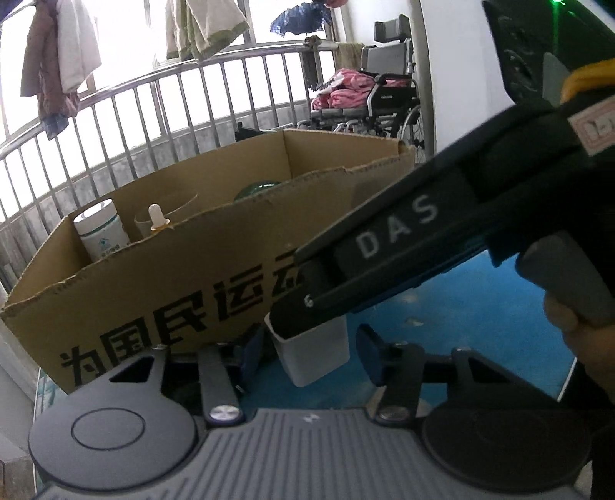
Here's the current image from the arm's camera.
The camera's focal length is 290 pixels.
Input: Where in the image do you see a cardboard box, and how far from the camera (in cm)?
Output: [200, 269], 15 centimetres
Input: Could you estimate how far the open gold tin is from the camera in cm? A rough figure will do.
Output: I don't see an open gold tin.
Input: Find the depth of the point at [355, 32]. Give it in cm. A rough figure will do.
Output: The point at [355, 32] sits about 179 centimetres away.
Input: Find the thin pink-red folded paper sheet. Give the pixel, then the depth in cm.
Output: I can't tell, because I don't see any thin pink-red folded paper sheet.
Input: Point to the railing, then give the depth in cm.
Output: [153, 127], 152 centimetres
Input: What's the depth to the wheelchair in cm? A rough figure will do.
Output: It's 128 centimetres away.
